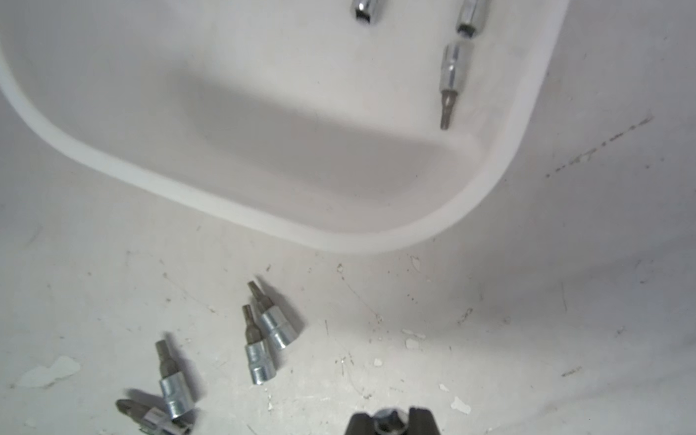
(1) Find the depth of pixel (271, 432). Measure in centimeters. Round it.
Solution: 16 cm.
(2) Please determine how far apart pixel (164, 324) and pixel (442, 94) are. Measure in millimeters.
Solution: 169 mm.
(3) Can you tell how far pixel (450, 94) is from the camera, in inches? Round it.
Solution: 6 in.
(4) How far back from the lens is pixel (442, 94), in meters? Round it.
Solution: 0.15 m.
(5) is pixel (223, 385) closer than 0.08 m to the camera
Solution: Nope.
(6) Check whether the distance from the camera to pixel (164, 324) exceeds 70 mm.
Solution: Yep.
